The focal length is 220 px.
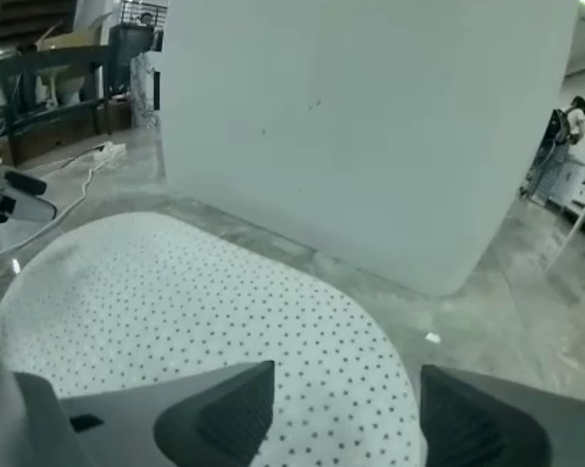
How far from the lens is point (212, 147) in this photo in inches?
17.09

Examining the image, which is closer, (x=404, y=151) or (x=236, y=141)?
(x=404, y=151)

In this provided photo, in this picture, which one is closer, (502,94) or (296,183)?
(502,94)

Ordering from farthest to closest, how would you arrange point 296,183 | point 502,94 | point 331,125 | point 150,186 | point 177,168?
1. point 150,186
2. point 177,168
3. point 296,183
4. point 331,125
5. point 502,94

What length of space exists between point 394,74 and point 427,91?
4.4 centimetres

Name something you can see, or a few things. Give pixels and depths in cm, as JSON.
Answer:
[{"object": "white bathtub wall", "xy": [357, 76], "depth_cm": 23.5}]

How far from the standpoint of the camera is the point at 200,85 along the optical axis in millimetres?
390

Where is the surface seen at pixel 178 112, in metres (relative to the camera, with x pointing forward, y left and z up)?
(0.457, 0.262, 0.269)

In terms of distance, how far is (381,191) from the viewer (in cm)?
27.5

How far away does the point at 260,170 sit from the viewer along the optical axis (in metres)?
0.381

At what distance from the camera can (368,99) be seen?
0.238 metres

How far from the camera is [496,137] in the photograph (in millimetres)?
167

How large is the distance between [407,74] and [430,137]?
80mm

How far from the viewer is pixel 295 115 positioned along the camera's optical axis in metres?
0.304

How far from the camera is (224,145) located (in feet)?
1.344

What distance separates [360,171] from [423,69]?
149mm

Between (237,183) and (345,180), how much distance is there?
22.4 centimetres

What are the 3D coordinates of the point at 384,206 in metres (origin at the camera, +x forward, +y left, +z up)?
(0.282, -0.126, 0.040)
